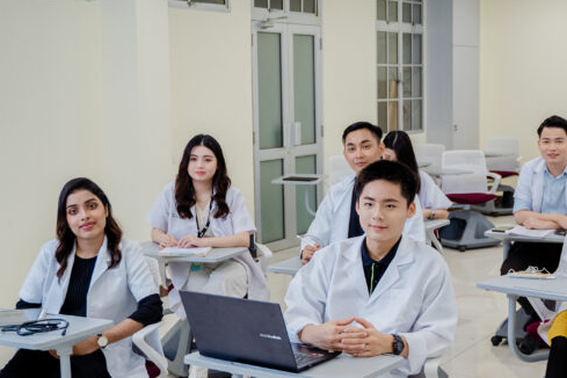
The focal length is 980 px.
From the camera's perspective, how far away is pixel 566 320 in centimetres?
457

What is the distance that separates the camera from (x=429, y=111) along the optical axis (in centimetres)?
1301

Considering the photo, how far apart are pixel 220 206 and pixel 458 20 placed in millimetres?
7939

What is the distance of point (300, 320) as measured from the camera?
12.4 ft

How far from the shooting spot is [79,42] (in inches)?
308

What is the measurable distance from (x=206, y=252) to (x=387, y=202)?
1987 mm

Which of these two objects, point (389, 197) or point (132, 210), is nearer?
point (389, 197)

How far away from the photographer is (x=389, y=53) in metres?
12.0

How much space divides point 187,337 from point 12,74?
257cm

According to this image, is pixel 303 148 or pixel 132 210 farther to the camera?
pixel 303 148

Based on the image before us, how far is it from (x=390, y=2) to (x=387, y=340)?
9.11 m

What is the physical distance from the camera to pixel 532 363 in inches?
226

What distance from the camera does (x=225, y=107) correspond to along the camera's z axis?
9183 millimetres

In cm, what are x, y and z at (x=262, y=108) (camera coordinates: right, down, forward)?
(-20, -80, 982)

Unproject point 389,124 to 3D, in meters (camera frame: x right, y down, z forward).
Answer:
(1.31, -0.80, 12.11)

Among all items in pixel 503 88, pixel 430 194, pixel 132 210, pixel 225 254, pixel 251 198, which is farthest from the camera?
pixel 503 88

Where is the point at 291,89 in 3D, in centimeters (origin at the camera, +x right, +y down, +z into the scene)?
(9, -102, 1015)

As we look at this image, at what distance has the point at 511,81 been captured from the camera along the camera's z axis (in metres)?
13.8

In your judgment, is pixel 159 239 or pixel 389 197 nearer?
pixel 389 197

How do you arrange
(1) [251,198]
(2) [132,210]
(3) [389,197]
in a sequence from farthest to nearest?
(1) [251,198], (2) [132,210], (3) [389,197]

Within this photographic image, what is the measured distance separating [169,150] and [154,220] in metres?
2.26

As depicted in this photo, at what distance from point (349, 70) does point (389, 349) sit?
7.82m

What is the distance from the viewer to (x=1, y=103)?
23.8ft
